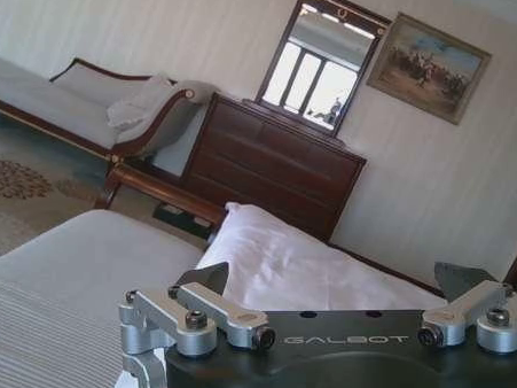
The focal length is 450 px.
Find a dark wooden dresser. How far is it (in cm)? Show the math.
Pixel: (251, 156)
Edges: (197, 139), (348, 198)
Apparent size = sqrt((348 - 197)^2 + (198 - 139)^2) = 162 px
Actual size ≈ 112.5 cm
Distance = focal length * actual size / apparent size = 450 * 112.5 / 162 = 312.5 cm
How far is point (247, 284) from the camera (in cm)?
115.7
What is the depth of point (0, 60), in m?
3.336
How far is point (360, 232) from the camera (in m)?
3.702
